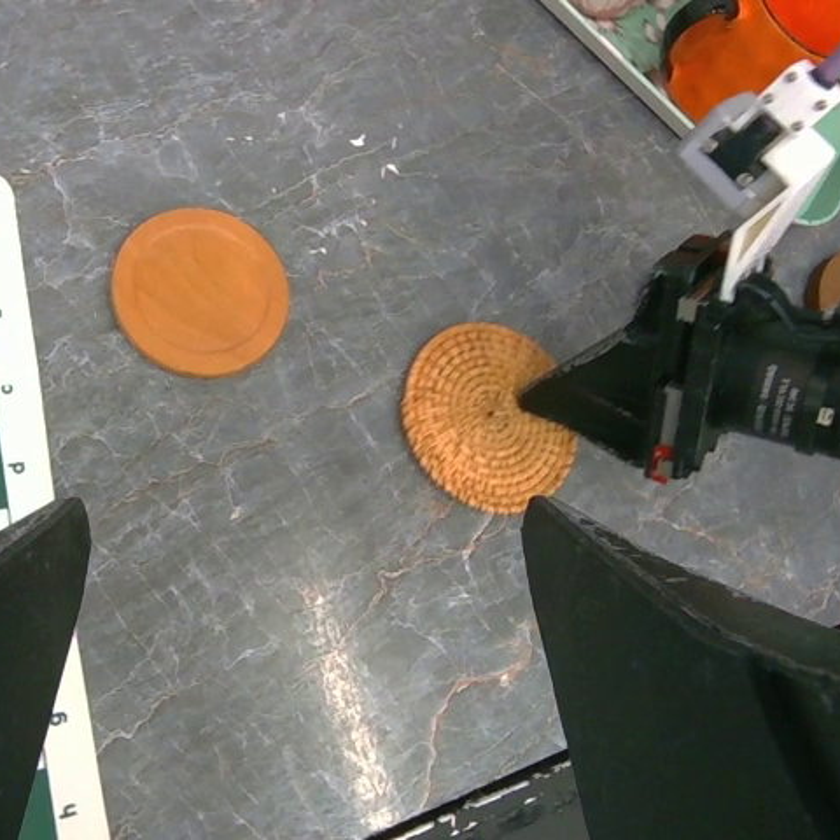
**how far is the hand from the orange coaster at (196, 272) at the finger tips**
That's about 25.9 cm.

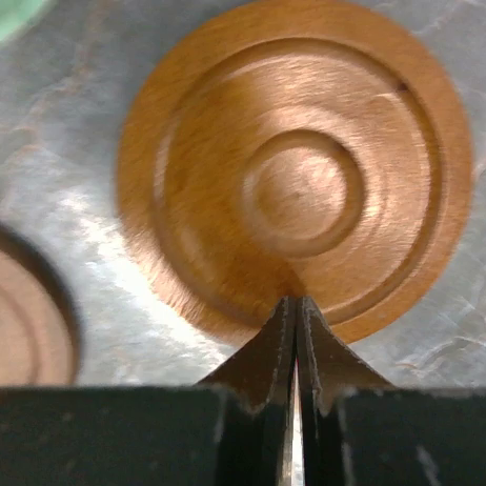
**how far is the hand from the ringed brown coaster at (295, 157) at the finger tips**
That's about 4.8 cm.

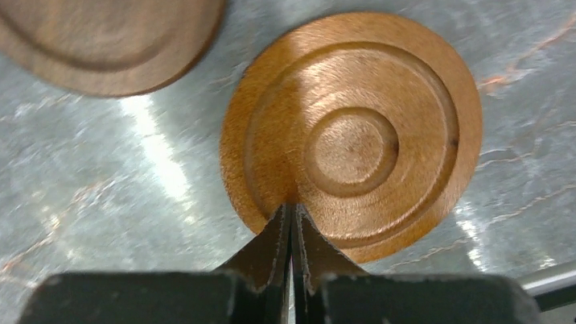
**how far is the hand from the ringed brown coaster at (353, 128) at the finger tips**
That's about 4.3 cm.

